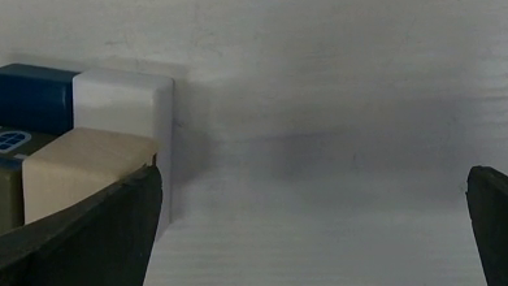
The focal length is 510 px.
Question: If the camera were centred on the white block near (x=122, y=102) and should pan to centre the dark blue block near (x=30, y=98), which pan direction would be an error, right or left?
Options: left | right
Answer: right

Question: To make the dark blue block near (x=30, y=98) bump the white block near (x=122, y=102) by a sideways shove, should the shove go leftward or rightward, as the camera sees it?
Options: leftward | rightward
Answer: rightward

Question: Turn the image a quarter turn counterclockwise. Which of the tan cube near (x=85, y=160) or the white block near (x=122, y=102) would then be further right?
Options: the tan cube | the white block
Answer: the tan cube

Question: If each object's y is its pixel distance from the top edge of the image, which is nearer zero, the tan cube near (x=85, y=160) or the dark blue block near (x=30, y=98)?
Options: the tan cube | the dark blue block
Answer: the dark blue block

